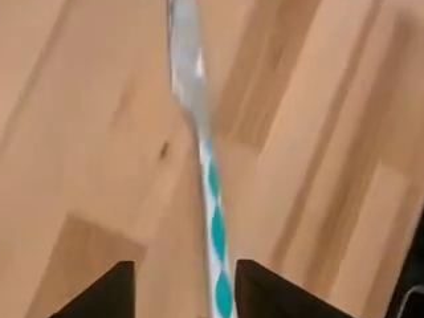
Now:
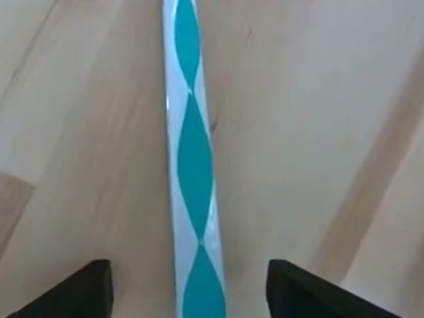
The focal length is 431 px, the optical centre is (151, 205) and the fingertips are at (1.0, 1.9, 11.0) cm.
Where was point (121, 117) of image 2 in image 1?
[182, 214]
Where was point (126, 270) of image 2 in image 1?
[186, 281]
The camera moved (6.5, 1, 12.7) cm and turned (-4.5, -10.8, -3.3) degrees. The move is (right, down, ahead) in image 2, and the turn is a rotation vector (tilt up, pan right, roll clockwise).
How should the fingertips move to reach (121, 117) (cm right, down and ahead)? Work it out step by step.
Same point in image 1: (182, 214)
Lens distortion: small
With the camera's turn undone = (182, 214) rotated by (4.5, 10.8, 3.3) degrees = (266, 184)
Shift in x = 266 − 121 = 145 px
Pixels from centre = 266 − 151 = 115 px
Depth = (focal length × move right − pixels from centre × move ahead) / shift = (431 × 6.5 − 115 × 12.7) / 145 = (2801.5 − 1460.5) / 145 = 1341 / 145 = 9.2 cm
Right of the camera = (x − centre x) × depth / focal length = (121 − 151) × 9.2 / 431 = -0.6 cm
Down from the camera = (y − centre y) × depth / focal length = (117 − 205) × 9.2 / 431 = -1.9 cm
From the fingertips = (right, down, depth) − fingertips = (-0.6, -1.9, 9.2) − (1.0, 1.9, 11.0) = (-1.6, -3.8, -1.8) cm
Would the fingertips close on that exact spot? no
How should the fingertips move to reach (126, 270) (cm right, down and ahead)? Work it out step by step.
Same point in image 1: (186, 281)
Lens distortion: small
With the camera's turn undone = (186, 281) rotated by (4.5, 10.8, 3.3) degrees = (266, 253)
Shift in x = 266 − 126 = 140 px
Pixels from centre = 266 − 151 = 115 px
Depth = (focal length × move right − pixels from centre × move ahead) / shift = (431 × 6.5 − 115 × 12.7) / 140 = (2801.5 − 1460.5) / 140 = 1341 / 140 = 9.6 cm
Right of the camera = (x − centre x) × depth / focal length = (126 − 151) × 9.6 / 431 = -0.6 cm
Down from the camera = (y − centre y) × depth / focal length = (270 − 205) × 9.6 / 431 = 1.4 cm
From the fingertips = (right, down, depth) − fingertips = (-0.6, 1.4, 9.6) − (1.0, 1.9, 11.0) = (-1.6, -0.5, -1.4) cm
Would the fingertips close on that exact spot? yes
